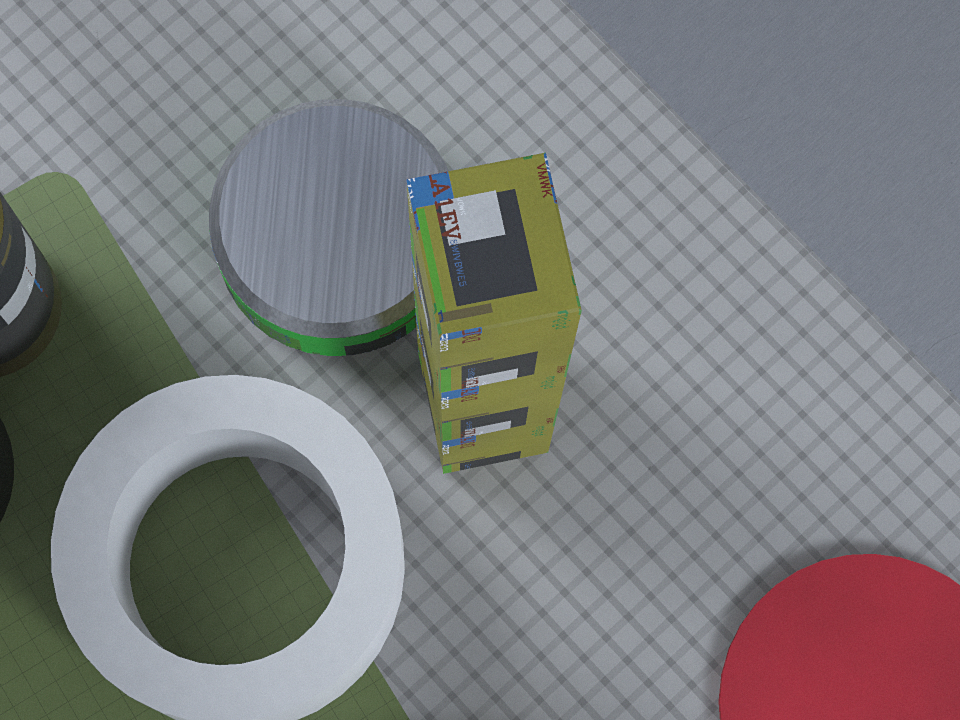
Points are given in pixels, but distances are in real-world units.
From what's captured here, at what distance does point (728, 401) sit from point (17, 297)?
0.803 ft

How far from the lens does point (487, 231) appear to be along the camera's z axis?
53.6cm

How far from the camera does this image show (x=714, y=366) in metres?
0.728

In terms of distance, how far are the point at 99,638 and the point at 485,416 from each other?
142 mm

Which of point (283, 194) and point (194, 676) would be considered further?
point (283, 194)

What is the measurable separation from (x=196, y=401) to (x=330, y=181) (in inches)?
3.56

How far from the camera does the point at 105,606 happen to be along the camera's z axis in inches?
25.87

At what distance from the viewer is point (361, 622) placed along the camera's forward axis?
657mm

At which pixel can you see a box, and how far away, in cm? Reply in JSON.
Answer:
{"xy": [492, 308], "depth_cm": 53.1}

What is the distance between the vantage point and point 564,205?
2.430ft

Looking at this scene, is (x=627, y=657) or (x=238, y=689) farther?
(x=627, y=657)

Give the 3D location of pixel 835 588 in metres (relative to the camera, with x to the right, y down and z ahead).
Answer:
(0.121, 0.078, 0.706)

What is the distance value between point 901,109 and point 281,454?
110.8 centimetres

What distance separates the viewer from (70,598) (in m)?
0.658

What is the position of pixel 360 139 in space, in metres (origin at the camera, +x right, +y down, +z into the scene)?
(-0.041, -0.075, 0.708)

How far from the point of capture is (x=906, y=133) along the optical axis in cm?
169.5

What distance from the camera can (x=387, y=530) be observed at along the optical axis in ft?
2.178

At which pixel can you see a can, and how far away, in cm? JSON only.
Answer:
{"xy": [322, 225], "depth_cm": 70.1}

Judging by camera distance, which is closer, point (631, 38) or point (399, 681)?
point (399, 681)
